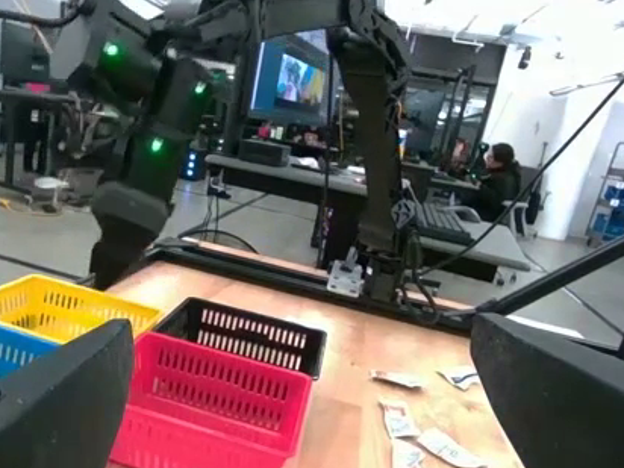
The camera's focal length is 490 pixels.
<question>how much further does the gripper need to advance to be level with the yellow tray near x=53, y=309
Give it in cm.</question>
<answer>35.2cm</answer>
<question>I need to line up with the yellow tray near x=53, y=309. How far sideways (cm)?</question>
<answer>21.7cm to the left</answer>
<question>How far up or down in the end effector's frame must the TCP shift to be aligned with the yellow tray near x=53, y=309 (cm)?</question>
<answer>17.6cm down</answer>
